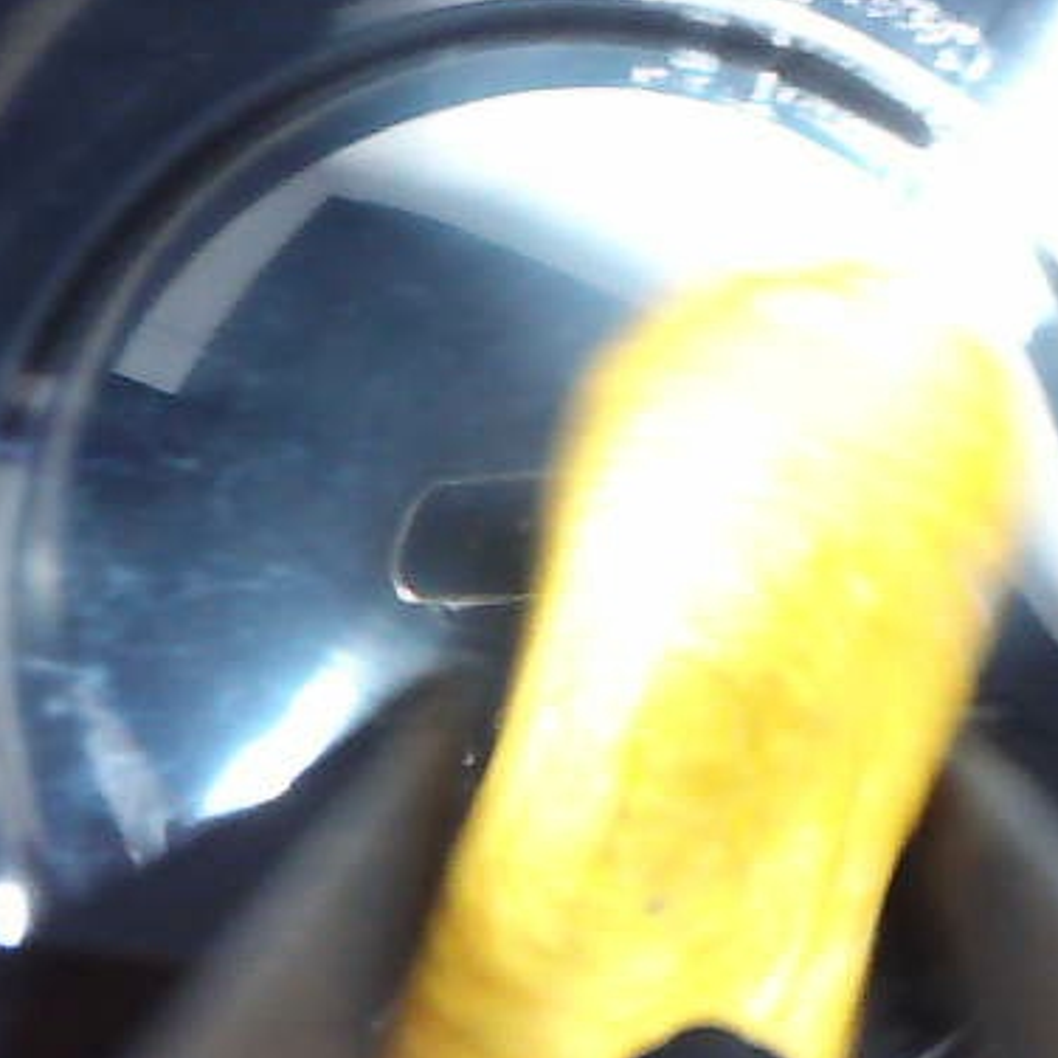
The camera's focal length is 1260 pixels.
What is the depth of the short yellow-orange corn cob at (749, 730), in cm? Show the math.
Physical size ≈ 3.6 cm
Edges: (516, 664), (933, 783)
Size in the image = √((933 − 516)² + (783 − 664)²) = 434 px
Depth = focal length × physical size ÷ size in the image = 1260 × 3.6 ÷ 434 = 10.5 cm
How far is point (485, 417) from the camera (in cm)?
15.5
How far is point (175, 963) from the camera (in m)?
0.082
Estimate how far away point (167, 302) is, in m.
0.147
